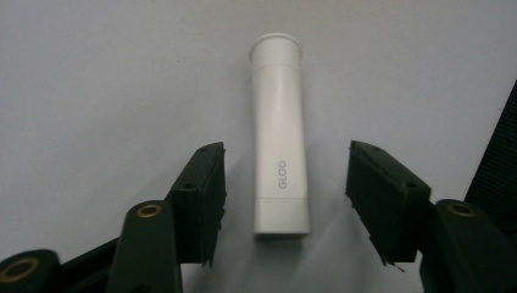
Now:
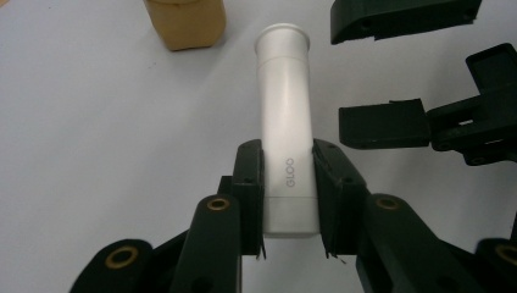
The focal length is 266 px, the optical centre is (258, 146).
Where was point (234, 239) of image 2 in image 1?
on the gripper
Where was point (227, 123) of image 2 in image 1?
out of view
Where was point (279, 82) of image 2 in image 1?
moved
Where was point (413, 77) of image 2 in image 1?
out of view
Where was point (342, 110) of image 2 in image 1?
moved
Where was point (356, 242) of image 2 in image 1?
on the gripper
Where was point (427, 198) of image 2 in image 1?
[385, 66]
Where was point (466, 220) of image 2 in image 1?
[437, 96]
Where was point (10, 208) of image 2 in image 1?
out of view
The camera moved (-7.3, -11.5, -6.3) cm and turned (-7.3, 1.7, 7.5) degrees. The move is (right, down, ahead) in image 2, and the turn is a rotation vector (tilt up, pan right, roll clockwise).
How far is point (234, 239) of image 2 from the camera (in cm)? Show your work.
Same point in image 1: it moves with the camera, so can't triangulate
Depth by eye: about 5.6 cm
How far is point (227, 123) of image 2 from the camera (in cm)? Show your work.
Same point in image 1: out of view, so can't triangulate
Depth by eye: about 22.7 cm
